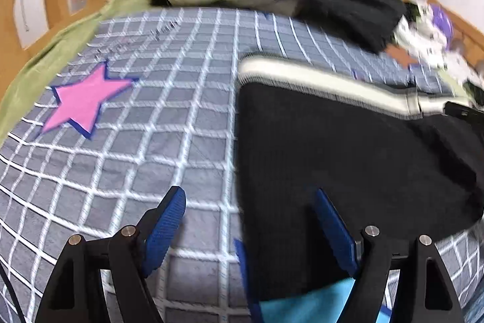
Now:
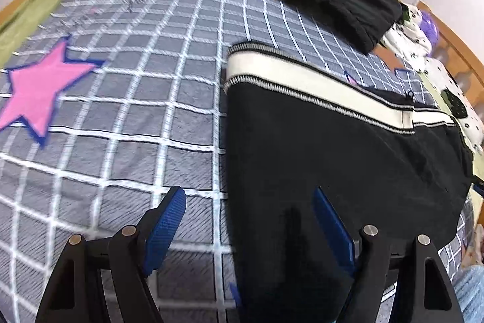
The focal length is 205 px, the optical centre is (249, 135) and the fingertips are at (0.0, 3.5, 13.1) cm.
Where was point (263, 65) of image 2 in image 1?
[268, 68]
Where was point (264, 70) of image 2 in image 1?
[269, 72]
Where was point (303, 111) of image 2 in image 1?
[309, 104]
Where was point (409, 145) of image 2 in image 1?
[422, 131]
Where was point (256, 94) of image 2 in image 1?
[263, 91]
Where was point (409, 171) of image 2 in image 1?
[421, 153]
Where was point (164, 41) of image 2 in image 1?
[188, 61]
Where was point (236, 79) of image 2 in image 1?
[245, 81]
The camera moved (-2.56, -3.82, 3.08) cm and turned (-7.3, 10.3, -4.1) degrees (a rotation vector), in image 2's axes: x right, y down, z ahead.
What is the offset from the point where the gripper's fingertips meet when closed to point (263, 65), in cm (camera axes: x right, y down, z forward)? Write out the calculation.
Same point in image 1: (268, 68)
Lens distortion: small
Without the rotation = (268, 68) rotated by (7.3, -10.3, 4.1) degrees = (237, 38)
Disparity in y = 38 - 65 = -27 px
Pixels from centre = 38 - 135 = -97 px
Depth = (focal length × move down - pixels from centre × move ahead) / disparity = (205 × (-3.82) - (-97) × 3.08) / (-27) = (-783.1 - (-298.76)) / (-27) = -484.34 / (-27) = 17.9 cm
Right of the camera ≈ 1.2 cm
Down from the camera ≈ -6.4 cm
Offset = (right, down, depth) - fingertips = (1.2, -6.4, 17.9) - (0.0, 3.5, 13.1) = (1.2, -9.9, 4.8) cm
Between the fingers? no
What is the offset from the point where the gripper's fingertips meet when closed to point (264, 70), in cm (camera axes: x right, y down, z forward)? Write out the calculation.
Same point in image 1: (269, 72)
Lens distortion: small
Without the rotation = (269, 72) rotated by (7.3, -10.3, 4.1) degrees = (238, 43)
Disparity in y = 43 - 70 = -27 px
Pixels from centre = 43 - 135 = -92 px
Depth = (focal length × move down - pixels from centre × move ahead) / disparity = (205 × (-3.82) - (-92) × 3.08) / (-27) = (-783.1 - (-283.36)) / (-27) = -499.74 / (-27) = 18.5 cm
Right of the camera = (x - centre x) × depth / focal length = (264 - 249) × 18.5 / 205 = 1.4 cm
Down from the camera = (y - centre y) × depth / focal length = (70 - 135) × 18.5 / 205 = -5.9 cm
Offset = (right, down, depth) - fingertips = (1.4, -5.9, 18.5) - (0.0, 3.5, 13.1) = (1.4, -9.4, 5.4) cm
Between the fingers? no
